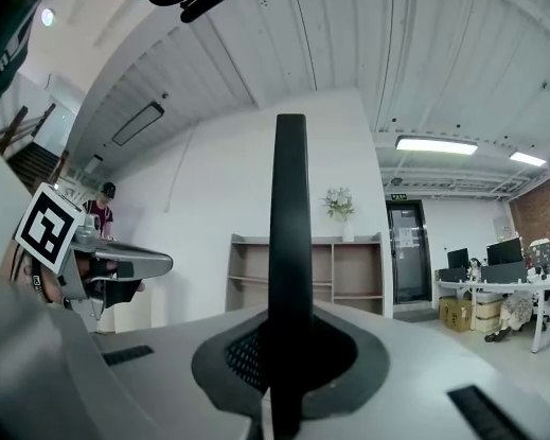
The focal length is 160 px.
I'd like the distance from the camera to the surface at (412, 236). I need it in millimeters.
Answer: About 3735 millimeters
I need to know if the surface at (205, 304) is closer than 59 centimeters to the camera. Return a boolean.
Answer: False
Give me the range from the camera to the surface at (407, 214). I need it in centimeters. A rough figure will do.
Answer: About 393 centimeters
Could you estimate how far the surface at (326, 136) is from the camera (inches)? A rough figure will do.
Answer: About 60 inches
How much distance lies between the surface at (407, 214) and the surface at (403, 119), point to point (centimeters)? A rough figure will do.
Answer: About 316 centimeters
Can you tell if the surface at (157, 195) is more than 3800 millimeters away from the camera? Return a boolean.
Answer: False
